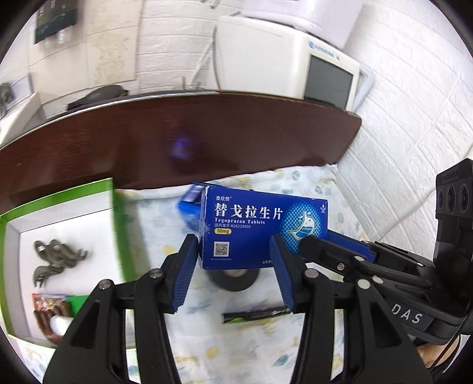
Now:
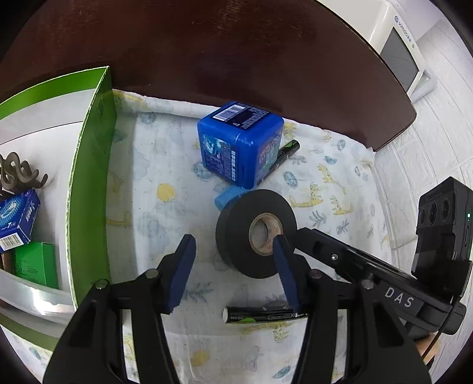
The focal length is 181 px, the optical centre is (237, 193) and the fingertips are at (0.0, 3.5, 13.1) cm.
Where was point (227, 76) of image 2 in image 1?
[192, 158]
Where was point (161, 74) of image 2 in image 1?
[145, 174]
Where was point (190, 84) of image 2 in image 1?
[168, 173]
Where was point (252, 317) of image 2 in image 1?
[242, 317]
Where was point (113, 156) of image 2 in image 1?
[129, 234]
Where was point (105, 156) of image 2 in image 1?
[124, 235]
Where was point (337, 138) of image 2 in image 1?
[289, 172]
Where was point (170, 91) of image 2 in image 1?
[156, 181]
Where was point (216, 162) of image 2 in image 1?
[195, 225]
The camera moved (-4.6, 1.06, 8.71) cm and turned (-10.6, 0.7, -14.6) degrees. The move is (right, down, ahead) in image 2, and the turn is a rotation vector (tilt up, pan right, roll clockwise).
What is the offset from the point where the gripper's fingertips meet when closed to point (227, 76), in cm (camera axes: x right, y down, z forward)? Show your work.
Same point in image 1: (192, 158)
Lens distortion: too large to triangulate
Depth ≈ 14.8 cm
Right of the camera ≈ -0.9 cm
Down from the camera ≈ -11.1 cm
From the fingertips = (right, down, depth) - fingertips = (-0.9, -11.1, 14.8) - (0.0, 3.5, 13.1) = (-0.9, -14.6, 1.7) cm
Between the fingers? no
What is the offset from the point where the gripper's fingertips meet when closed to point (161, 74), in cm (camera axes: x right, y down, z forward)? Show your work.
Same point in image 1: (145, 174)
Lens distortion: too large to triangulate
Depth ≈ 12.8 cm
Right of the camera ≈ -6.9 cm
Down from the camera ≈ -10.8 cm
From the fingertips = (right, down, depth) - fingertips = (-6.9, -10.8, 12.8) - (0.0, 3.5, 13.1) = (-6.9, -14.3, -0.3) cm
Between the fingers? no
